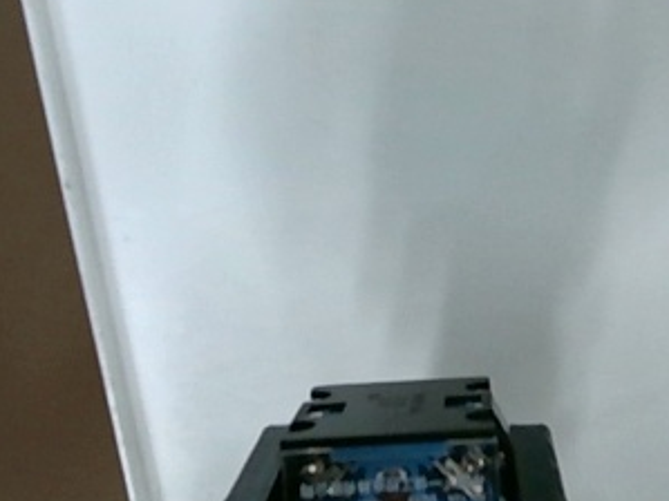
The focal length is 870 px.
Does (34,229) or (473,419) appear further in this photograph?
(34,229)

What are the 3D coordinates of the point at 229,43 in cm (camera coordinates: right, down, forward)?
(-2.3, -4.6, 19.5)

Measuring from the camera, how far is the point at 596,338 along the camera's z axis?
210mm

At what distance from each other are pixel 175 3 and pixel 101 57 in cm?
2.0

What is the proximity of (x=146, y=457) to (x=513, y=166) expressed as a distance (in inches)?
4.46

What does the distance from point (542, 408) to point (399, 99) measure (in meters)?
0.085

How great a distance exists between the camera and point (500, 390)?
0.216 metres

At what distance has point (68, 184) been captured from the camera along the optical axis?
20.0 cm

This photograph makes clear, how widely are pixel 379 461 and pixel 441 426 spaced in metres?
0.012

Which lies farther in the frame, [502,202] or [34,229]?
[34,229]

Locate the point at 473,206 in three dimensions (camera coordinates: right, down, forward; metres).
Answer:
(0.033, -0.010, 0.203)

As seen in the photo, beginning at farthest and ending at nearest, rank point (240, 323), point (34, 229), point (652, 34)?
1. point (34, 229)
2. point (240, 323)
3. point (652, 34)

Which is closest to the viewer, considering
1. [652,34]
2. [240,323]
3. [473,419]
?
[473,419]

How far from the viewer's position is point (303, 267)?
20.9 centimetres

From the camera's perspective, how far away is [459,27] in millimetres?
191

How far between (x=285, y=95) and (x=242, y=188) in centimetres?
2.4

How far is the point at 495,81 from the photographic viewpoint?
0.637 ft

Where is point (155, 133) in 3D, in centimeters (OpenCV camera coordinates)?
(-4.0, -2.7, 20.2)

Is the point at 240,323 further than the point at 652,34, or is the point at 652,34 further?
the point at 240,323

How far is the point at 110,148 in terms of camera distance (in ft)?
0.667

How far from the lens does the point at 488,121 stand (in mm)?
197

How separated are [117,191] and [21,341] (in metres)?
0.257

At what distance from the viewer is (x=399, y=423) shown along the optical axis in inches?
5.72
